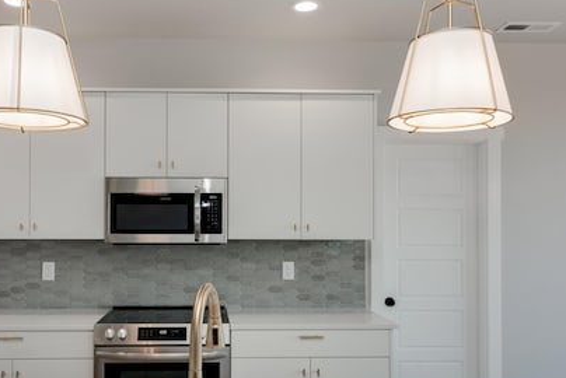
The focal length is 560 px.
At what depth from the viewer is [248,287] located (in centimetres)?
359

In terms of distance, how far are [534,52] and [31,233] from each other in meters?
3.40

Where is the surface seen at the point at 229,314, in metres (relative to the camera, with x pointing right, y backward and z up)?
(-0.33, -3.37, -0.77)

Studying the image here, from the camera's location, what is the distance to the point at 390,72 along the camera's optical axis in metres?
3.79

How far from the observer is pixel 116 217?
10.5 feet

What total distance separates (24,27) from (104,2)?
191cm

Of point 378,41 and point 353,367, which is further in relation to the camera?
point 378,41

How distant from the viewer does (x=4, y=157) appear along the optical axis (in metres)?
3.14

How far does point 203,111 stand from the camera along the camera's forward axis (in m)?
3.32

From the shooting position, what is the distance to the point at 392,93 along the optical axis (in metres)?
3.77

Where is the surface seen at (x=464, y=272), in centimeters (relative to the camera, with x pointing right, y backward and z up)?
(121, -388, -57)

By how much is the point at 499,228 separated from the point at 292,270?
4.52 ft

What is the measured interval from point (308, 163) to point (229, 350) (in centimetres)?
119

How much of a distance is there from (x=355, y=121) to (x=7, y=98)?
2.48 m

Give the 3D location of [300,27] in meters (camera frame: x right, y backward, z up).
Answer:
(0.10, -3.46, 0.97)

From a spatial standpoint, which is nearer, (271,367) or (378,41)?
(271,367)

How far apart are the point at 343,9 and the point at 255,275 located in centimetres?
169

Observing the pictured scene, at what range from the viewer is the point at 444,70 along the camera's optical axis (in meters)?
1.29

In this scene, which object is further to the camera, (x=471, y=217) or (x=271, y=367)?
(x=471, y=217)

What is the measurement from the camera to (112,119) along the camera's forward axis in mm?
3246

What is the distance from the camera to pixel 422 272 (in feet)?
12.6
